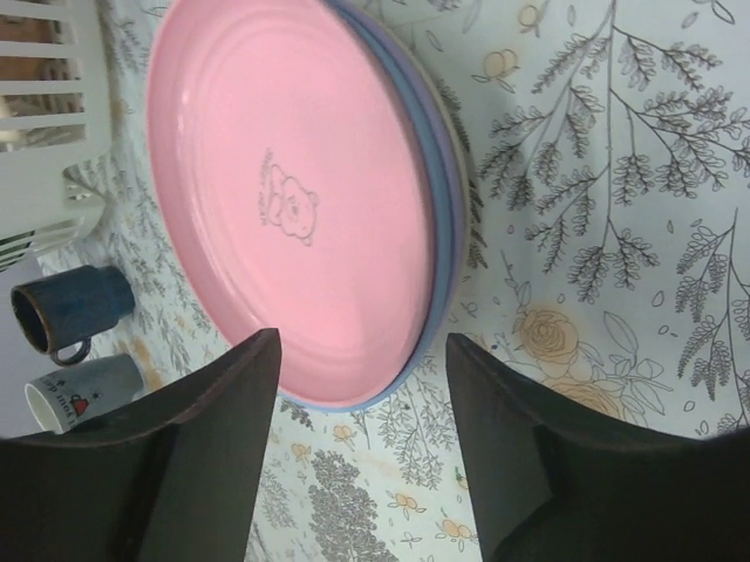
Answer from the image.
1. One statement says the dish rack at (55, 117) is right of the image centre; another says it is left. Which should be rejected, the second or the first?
The first
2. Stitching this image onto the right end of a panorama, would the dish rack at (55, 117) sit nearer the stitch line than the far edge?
Yes
